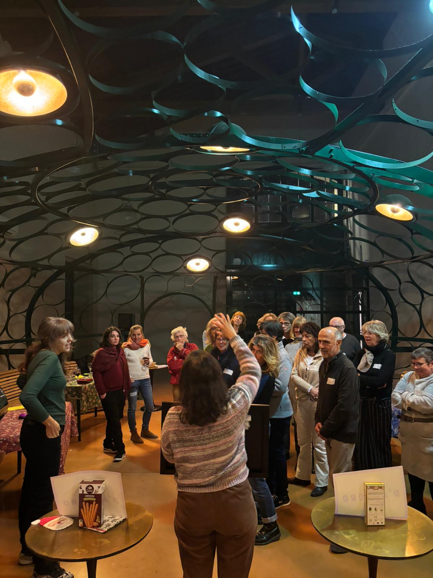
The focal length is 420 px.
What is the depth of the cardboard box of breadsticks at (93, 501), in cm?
209.2
